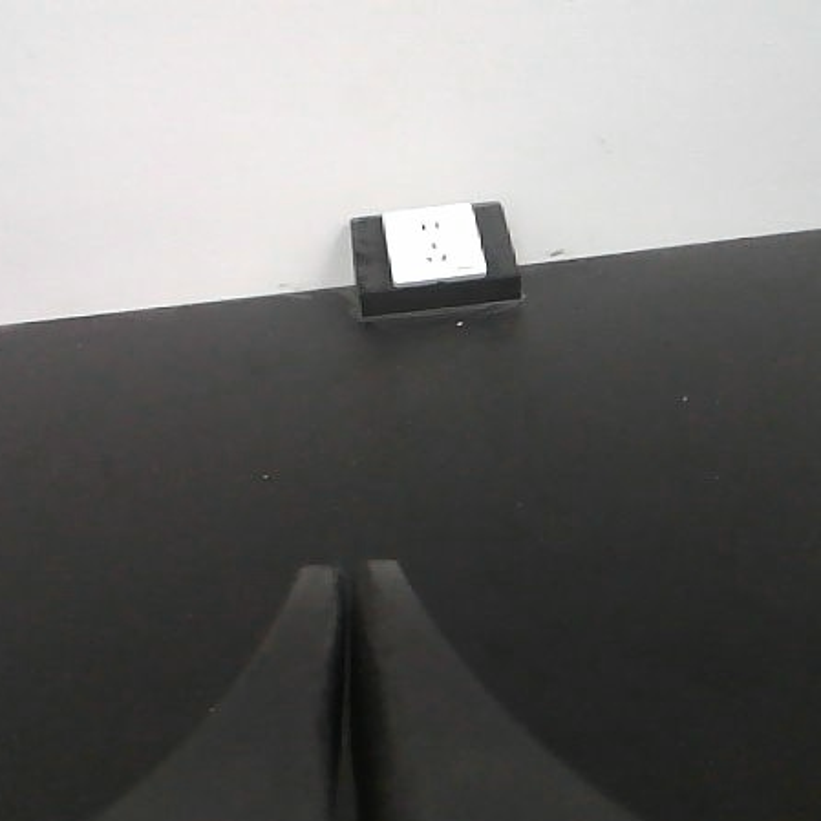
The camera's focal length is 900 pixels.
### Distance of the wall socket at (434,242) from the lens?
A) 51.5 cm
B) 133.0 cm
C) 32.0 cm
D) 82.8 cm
D)

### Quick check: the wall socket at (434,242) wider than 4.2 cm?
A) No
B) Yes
B)

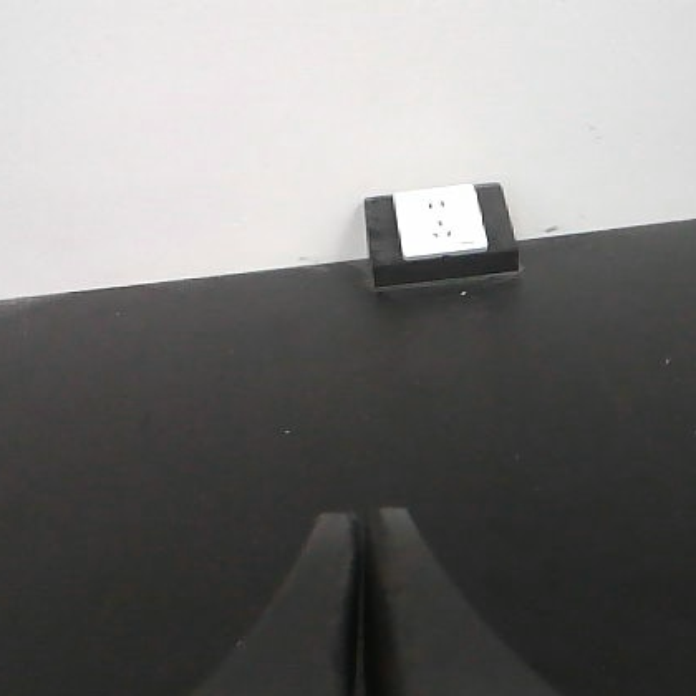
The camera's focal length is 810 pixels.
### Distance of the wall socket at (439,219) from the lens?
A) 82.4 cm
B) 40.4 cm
A)

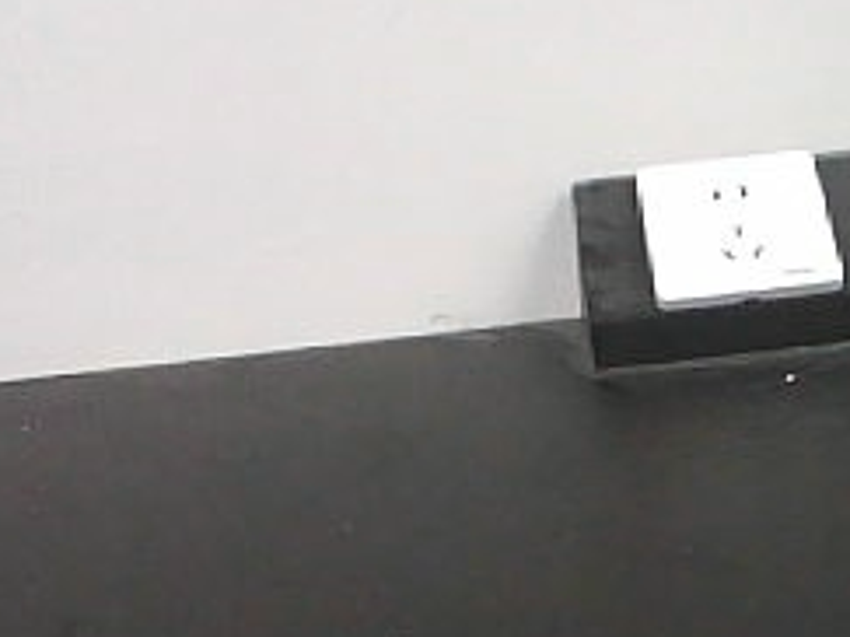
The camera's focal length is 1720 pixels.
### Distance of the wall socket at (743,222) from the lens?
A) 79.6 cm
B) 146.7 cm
A)

